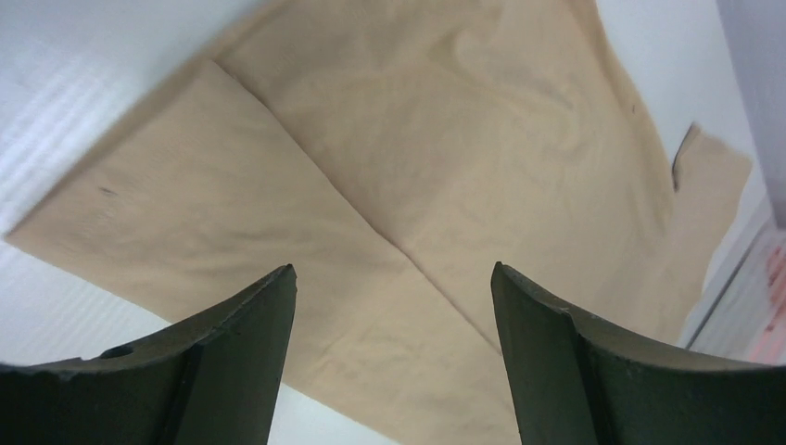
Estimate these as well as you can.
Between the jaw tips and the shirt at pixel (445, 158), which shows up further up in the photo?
The shirt at pixel (445, 158).
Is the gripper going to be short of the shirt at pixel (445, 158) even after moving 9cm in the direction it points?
Yes.
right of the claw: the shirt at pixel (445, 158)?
Yes.
